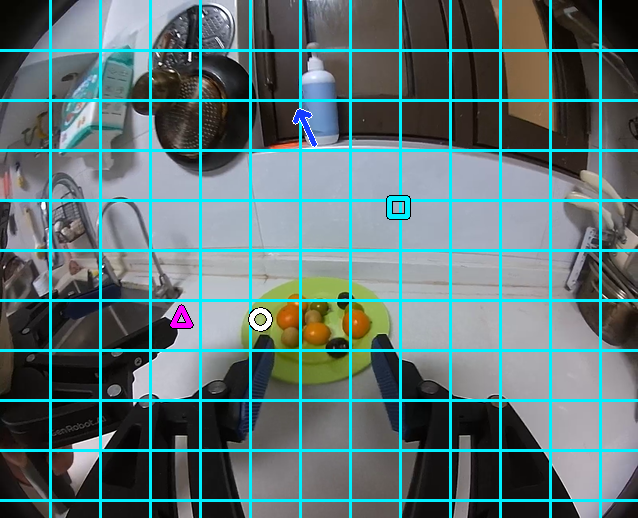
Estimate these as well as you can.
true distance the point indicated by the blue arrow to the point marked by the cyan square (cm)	25.6
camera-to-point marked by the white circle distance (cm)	37.6
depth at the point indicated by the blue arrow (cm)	38.1
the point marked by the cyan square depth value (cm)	39.3
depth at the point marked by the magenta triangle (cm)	41.2
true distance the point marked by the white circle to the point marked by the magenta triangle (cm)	17.7
